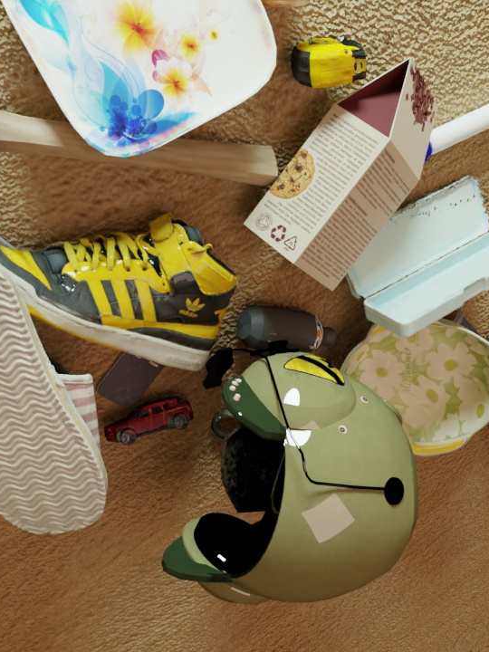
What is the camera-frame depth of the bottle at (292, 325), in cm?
86.6
